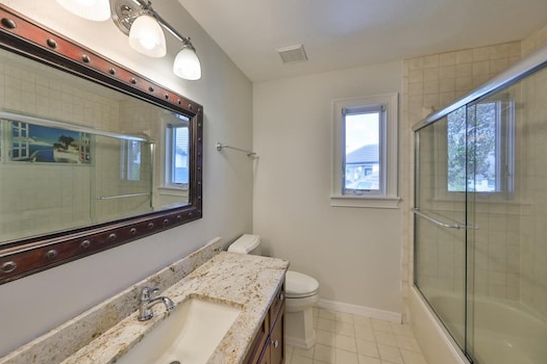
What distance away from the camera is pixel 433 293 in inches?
72.4

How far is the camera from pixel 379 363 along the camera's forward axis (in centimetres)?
162

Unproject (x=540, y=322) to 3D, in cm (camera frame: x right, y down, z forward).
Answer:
(175, 92, 158)

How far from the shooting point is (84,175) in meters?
0.77

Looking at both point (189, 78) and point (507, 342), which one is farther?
point (507, 342)

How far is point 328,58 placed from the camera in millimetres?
1882

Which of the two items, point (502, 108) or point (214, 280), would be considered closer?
point (214, 280)

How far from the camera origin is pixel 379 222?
81.6 inches

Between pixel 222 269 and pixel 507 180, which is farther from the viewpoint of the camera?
pixel 507 180

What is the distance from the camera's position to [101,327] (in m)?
0.78

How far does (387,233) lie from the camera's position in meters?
2.06

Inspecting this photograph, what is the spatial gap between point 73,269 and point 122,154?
1.52ft

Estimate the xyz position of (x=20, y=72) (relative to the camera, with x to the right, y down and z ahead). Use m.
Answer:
(-0.73, -0.32, 0.58)

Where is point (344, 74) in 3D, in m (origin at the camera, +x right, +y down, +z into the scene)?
(0.66, -1.03, 2.09)

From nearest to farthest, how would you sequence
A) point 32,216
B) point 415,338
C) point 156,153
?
point 32,216 → point 156,153 → point 415,338

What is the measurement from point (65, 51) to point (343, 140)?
78.3 inches

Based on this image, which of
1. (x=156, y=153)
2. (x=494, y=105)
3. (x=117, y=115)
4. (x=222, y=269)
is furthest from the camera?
(x=494, y=105)

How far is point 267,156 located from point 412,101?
139 cm

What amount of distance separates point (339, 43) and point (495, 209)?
5.61 feet

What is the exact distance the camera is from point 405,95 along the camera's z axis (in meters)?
1.99

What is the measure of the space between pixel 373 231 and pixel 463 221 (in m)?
0.63

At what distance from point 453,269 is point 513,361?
1.77 feet

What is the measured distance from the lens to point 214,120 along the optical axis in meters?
1.59
